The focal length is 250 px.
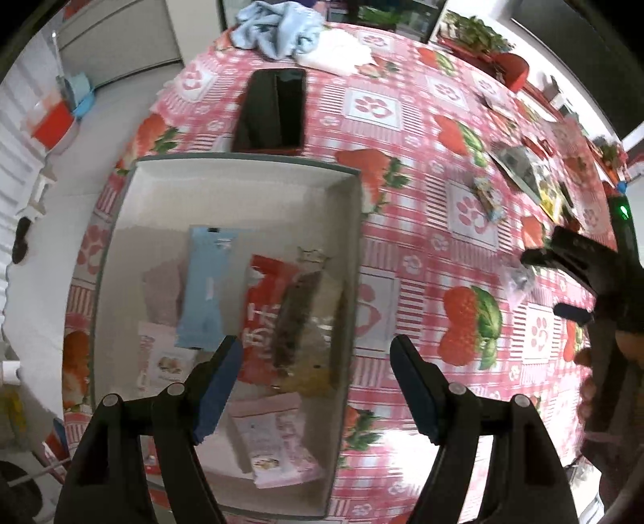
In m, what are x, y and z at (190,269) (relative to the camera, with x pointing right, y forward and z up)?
(-0.094, 0.168, 0.004)

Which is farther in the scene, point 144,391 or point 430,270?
point 430,270

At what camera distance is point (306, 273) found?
0.176 meters

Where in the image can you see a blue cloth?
(278, 28)

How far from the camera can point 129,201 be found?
0.170m

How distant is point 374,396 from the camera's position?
0.599 feet

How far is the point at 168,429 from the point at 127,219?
0.656 feet

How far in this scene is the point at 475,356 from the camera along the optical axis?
7.69 inches

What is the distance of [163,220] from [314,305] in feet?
0.509

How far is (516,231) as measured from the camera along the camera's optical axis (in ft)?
0.760

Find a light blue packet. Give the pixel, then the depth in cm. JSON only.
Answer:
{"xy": [205, 290], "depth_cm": 16.3}

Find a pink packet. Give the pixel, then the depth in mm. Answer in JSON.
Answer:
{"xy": [278, 443], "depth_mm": 145}

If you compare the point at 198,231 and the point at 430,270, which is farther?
the point at 430,270

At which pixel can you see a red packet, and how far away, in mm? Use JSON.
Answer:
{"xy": [262, 315], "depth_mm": 166}

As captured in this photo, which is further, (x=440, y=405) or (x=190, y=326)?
(x=190, y=326)

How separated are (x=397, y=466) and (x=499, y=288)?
20.8cm

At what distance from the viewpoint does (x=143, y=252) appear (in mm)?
181

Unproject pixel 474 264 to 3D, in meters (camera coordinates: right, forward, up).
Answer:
(0.162, 0.215, 0.011)

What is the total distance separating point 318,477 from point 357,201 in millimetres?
221

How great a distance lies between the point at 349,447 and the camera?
17.2 cm

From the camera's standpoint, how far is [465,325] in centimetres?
20.1
